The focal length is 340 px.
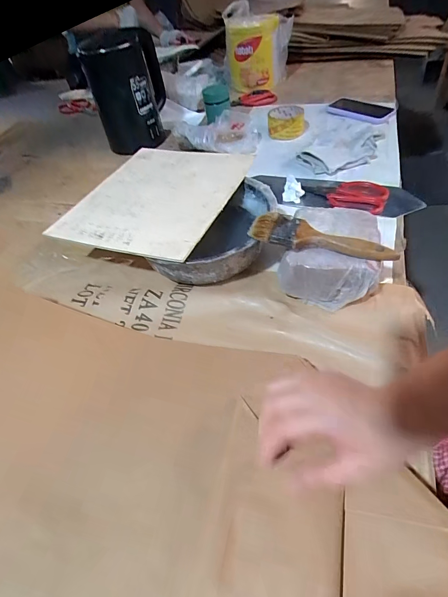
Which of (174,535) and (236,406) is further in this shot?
(236,406)

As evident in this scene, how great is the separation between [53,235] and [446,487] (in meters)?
0.587

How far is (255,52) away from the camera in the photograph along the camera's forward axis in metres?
1.083

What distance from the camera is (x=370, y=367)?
0.372 m

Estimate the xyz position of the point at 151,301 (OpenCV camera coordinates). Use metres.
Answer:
(-0.103, 0.004, 0.484)

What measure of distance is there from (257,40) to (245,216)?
2.815 ft

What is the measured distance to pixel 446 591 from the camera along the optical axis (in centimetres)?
22.0

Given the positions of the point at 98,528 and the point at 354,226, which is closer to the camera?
the point at 98,528

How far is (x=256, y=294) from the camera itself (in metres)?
0.468

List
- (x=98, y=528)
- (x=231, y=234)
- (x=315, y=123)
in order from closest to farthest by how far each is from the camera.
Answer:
(x=98, y=528), (x=231, y=234), (x=315, y=123)

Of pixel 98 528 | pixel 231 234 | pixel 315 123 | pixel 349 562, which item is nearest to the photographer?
pixel 349 562

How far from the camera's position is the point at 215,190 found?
0.530 m

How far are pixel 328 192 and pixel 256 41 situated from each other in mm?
772

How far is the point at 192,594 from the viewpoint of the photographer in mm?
234

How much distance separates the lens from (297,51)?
1.326 m

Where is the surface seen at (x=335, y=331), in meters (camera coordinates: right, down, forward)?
(0.136, 0.041, 0.413)

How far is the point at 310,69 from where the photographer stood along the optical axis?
1.199 metres

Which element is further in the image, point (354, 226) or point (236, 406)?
point (354, 226)

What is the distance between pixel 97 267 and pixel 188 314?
20.5 centimetres

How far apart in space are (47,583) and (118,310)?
0.304 m

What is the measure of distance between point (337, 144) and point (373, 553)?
27.59 inches

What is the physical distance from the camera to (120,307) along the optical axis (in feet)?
1.597

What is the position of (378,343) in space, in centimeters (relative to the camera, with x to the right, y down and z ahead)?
(18.0, 5.3, 39.5)
